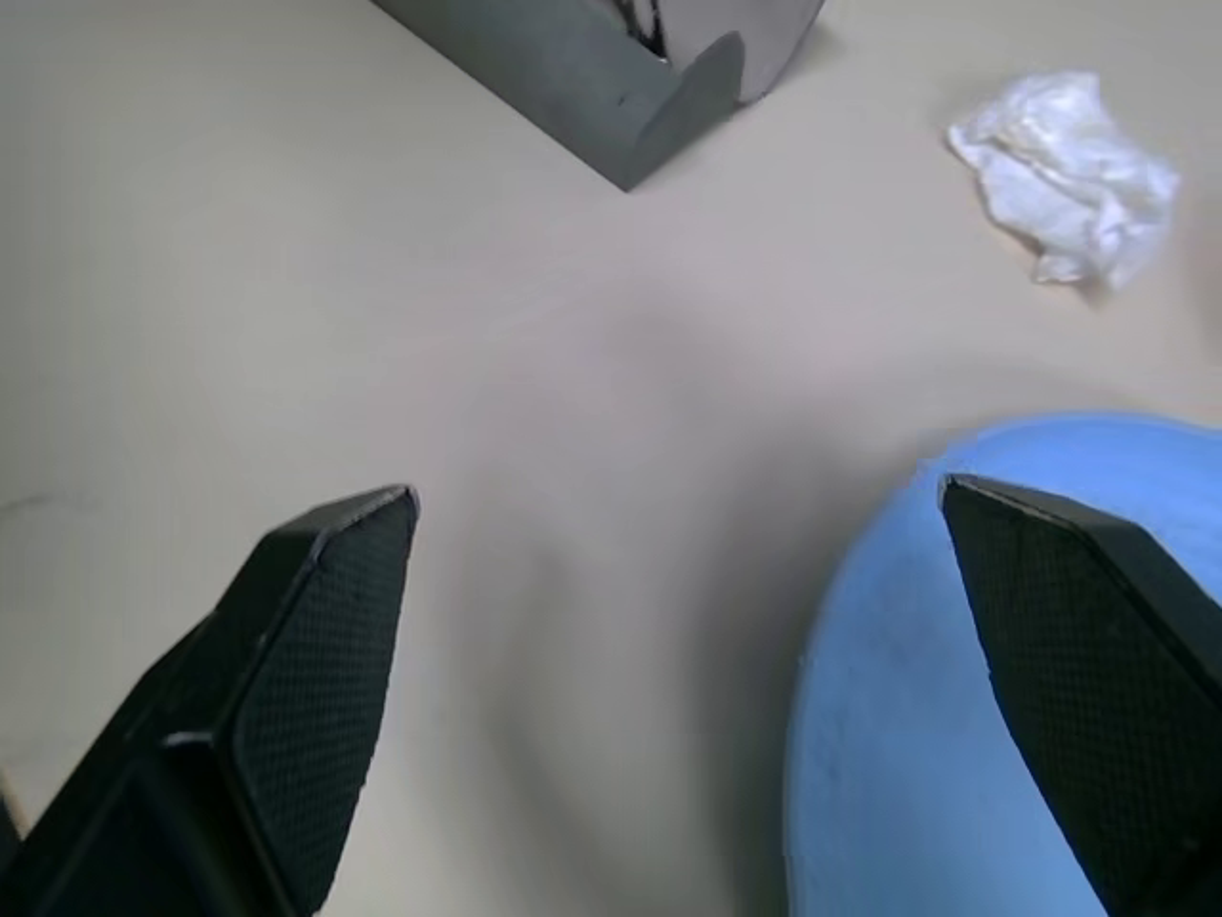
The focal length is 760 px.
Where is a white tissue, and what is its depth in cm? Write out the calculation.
Position in the image: (1066, 182)
Edge pixels: (1009, 91), (1137, 269)
Apparent span = √((1137 − 1009)² + (269 − 91)²) = 219 px
Actual span ≈ 7.5 cm
Depth = focal length × actual span ÷ apparent span = 760 × 7.5 ÷ 219 = 26.0 cm
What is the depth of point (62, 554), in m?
0.143
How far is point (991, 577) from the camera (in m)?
0.089
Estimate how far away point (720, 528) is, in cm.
17.3
